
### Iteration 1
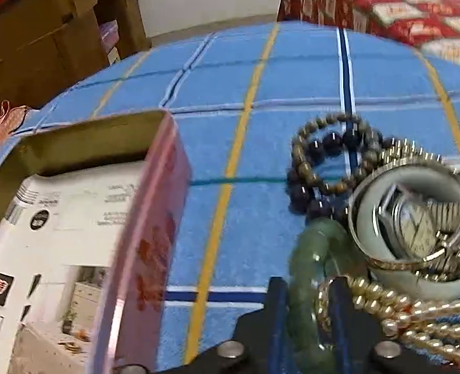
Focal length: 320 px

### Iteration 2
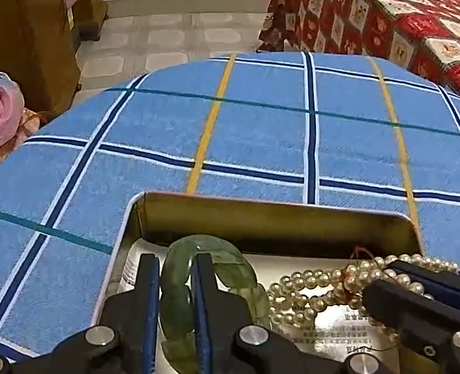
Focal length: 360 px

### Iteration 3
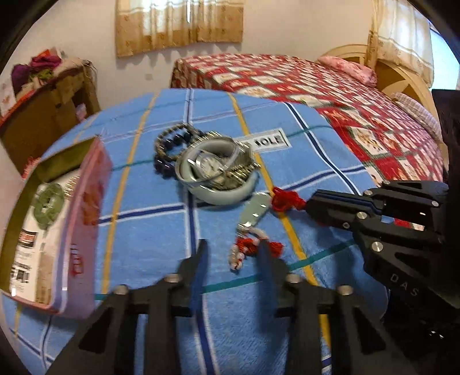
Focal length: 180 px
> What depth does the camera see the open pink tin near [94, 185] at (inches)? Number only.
5.7
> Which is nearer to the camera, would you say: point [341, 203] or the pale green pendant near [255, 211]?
point [341, 203]
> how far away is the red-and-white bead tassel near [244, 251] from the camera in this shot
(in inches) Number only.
4.9
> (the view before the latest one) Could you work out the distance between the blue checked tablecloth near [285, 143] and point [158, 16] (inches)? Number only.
79.4
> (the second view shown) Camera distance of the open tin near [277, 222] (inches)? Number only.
7.5
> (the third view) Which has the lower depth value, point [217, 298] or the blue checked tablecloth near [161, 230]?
point [217, 298]
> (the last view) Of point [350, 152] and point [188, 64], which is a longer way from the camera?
point [188, 64]
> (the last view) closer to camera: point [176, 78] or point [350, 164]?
point [350, 164]
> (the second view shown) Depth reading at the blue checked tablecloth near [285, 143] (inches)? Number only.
10.6
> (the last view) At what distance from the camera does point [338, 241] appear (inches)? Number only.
4.7
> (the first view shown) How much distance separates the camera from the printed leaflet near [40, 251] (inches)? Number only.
7.6
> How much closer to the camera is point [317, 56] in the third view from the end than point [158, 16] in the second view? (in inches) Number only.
66.2
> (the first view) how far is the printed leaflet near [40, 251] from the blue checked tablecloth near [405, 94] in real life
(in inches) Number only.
11.7
